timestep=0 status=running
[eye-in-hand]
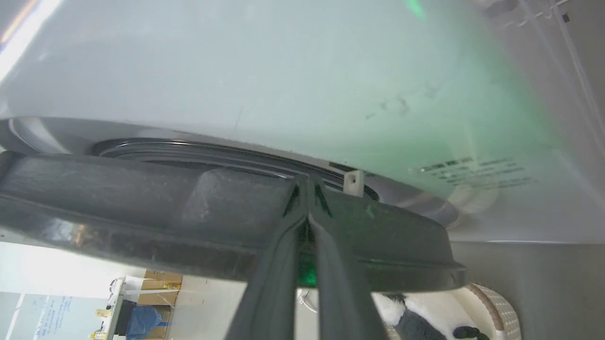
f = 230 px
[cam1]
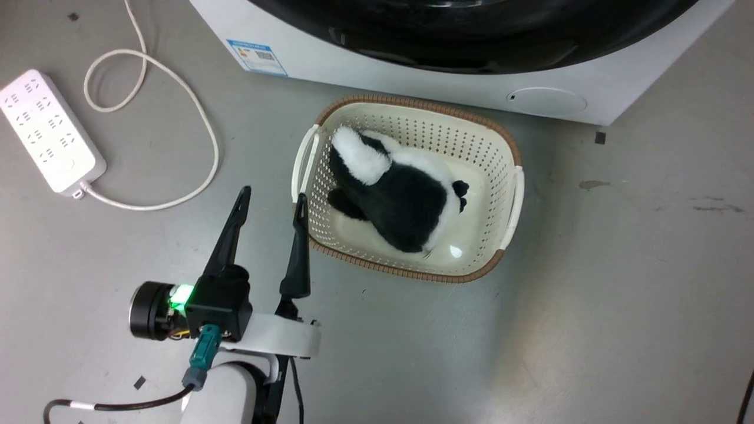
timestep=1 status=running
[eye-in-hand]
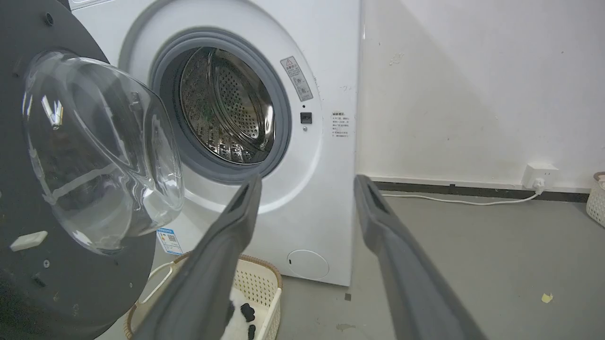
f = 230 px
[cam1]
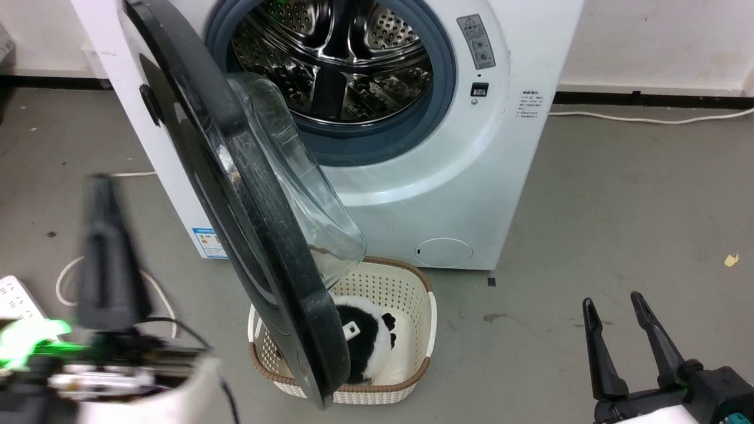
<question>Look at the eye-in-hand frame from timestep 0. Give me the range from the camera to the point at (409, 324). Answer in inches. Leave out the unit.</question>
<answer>16.5</answer>
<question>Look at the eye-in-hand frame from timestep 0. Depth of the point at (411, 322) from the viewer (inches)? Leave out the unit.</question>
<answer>16.4</answer>
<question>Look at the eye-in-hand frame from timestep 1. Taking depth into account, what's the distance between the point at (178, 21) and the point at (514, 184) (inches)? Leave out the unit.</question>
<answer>47.7</answer>
